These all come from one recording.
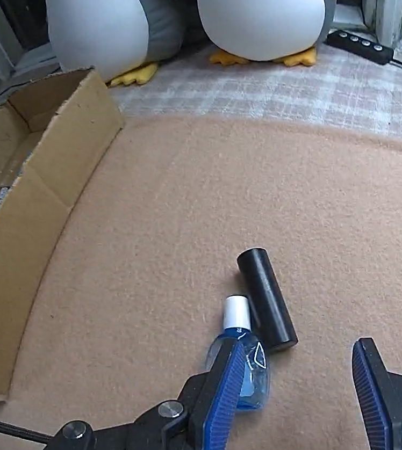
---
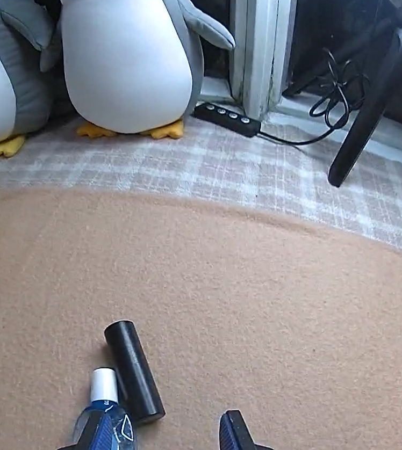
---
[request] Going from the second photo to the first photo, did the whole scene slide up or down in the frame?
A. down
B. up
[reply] B. up
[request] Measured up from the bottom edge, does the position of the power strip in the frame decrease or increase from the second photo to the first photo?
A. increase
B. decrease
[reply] A. increase
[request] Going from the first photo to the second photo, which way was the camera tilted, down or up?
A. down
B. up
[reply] B. up
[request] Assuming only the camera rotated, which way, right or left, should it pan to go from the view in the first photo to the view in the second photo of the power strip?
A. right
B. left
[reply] A. right
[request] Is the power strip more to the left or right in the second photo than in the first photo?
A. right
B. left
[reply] B. left
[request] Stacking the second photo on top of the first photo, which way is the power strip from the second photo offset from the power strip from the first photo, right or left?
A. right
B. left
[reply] B. left
